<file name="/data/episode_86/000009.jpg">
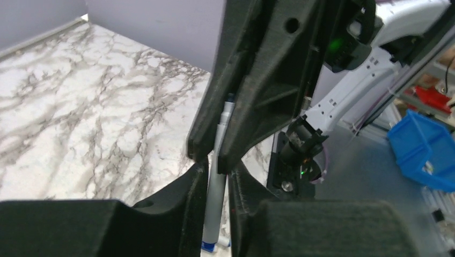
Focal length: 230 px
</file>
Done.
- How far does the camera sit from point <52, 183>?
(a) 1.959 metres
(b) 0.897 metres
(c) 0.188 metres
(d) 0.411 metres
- (d) 0.411 metres
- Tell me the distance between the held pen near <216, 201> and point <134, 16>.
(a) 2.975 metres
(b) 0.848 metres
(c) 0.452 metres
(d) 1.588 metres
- (b) 0.848 metres
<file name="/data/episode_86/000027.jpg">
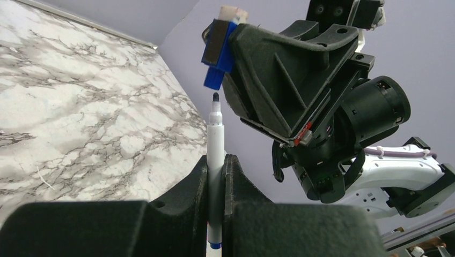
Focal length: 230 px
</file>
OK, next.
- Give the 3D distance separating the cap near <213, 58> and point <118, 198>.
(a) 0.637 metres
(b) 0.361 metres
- (b) 0.361 metres
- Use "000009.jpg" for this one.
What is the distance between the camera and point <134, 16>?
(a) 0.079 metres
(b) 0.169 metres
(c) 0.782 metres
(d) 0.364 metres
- (c) 0.782 metres
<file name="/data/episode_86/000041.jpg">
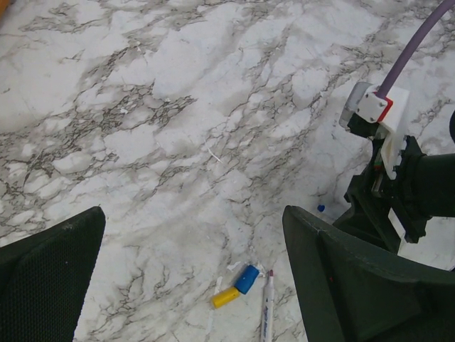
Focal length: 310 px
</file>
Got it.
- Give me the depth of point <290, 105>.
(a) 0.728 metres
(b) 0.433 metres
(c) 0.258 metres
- (b) 0.433 metres
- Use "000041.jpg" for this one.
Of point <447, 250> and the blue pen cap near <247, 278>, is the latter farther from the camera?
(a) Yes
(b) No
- (b) No
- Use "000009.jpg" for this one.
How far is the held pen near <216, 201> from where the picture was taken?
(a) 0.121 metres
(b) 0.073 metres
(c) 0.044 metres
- (a) 0.121 metres
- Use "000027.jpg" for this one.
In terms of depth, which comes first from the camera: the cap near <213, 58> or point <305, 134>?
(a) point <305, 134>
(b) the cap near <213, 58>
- (b) the cap near <213, 58>
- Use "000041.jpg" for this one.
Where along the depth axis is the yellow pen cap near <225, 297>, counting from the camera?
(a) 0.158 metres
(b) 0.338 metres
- (b) 0.338 metres
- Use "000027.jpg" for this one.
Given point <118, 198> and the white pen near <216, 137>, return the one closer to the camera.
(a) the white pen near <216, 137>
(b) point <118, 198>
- (a) the white pen near <216, 137>
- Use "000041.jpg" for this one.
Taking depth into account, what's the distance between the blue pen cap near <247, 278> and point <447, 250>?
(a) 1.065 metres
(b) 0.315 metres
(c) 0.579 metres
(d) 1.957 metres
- (b) 0.315 metres
